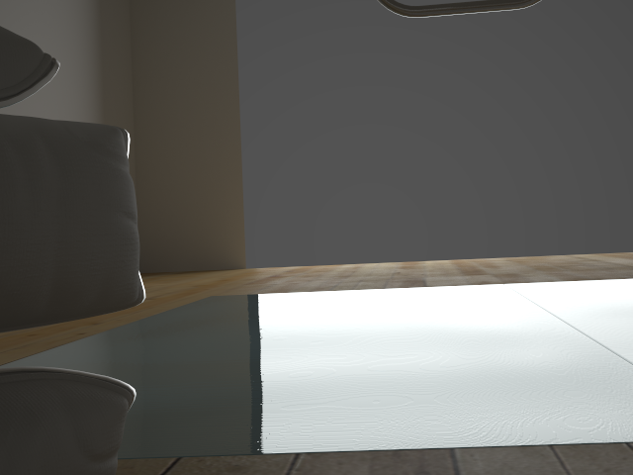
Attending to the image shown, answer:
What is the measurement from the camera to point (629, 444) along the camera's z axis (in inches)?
33.7

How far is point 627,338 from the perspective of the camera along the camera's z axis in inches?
63.0

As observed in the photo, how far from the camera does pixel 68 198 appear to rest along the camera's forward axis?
0.50 m

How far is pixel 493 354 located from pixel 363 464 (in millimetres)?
701

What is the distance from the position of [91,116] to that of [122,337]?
350 centimetres

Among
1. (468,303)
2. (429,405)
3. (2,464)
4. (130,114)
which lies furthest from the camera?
(130,114)

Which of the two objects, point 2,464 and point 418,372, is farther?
point 418,372

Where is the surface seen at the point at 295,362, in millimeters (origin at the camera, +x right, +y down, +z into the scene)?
(-36, 215, 1526)

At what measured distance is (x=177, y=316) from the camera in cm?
257

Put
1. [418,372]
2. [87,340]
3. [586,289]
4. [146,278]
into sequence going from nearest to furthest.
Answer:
[418,372] → [87,340] → [586,289] → [146,278]

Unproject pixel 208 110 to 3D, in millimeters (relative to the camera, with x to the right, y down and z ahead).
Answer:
(-740, -873, 6038)

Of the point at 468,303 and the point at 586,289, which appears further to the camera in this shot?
the point at 586,289

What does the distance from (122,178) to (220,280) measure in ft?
13.2

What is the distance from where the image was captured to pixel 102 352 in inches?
71.0

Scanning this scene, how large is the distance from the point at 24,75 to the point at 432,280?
3173 mm

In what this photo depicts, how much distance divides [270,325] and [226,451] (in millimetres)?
1258

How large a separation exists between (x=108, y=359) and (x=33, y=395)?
1.17 m

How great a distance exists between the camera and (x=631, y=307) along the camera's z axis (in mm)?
2167

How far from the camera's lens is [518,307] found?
2.32 m

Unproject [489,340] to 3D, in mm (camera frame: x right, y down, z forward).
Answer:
(331, 198, 1675)

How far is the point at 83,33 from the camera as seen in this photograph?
5225 mm

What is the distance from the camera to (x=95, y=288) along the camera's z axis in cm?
54

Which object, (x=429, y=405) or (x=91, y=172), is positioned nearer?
(x=91, y=172)
